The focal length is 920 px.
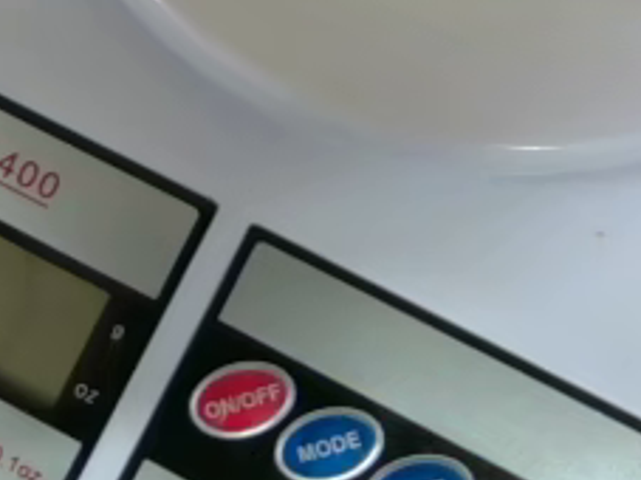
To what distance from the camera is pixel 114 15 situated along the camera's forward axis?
0.451 ft

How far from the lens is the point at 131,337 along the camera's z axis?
0.14 meters

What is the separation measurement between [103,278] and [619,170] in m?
0.08

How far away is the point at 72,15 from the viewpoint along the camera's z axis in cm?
13.7

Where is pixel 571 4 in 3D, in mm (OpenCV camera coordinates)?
(32, -32, 133)

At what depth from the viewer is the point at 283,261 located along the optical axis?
13.8 centimetres

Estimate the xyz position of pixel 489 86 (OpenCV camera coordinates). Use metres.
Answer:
(0.022, -0.021, 0.132)

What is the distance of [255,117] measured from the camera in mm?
139

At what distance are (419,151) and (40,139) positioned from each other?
0.182ft

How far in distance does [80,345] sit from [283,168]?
41 mm

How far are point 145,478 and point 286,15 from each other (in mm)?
71

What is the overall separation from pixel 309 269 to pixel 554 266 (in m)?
0.04

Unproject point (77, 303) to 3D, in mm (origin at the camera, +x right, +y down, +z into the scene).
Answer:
(-37, 10, 136)

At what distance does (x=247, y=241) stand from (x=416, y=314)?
0.03m

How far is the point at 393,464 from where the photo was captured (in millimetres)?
139

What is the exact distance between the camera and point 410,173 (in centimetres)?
14.1

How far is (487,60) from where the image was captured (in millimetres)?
132

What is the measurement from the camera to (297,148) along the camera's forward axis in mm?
139
